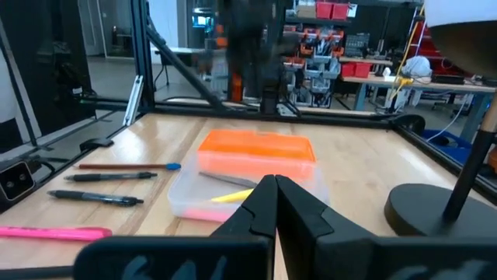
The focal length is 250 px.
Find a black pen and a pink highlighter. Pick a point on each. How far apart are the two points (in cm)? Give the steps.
Black pen: pixel (118, 201), depth ≈ 34.8 cm
Pink highlighter: pixel (76, 233), depth ≈ 28.9 cm
Difference across the image ≈ 3.1 cm
Depth difference = 34.8 − 28.9 = 5.9 cm
Straight-line distance = √(difference across the image² + depth difference²) = √(3.1² + 5.9²) = 6.7 cm
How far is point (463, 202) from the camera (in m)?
0.315
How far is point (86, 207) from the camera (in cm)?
33.9
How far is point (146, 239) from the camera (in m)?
0.035
